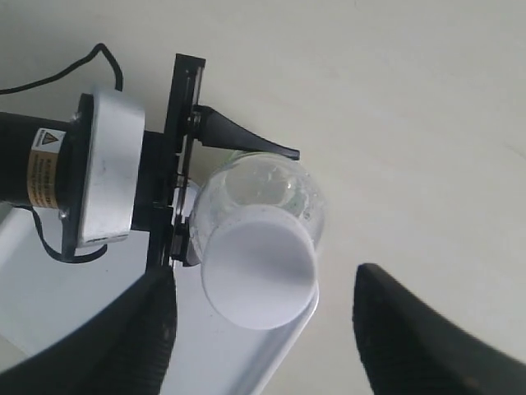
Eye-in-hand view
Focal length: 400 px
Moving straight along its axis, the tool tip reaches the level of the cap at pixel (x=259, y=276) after 1.3 cm.
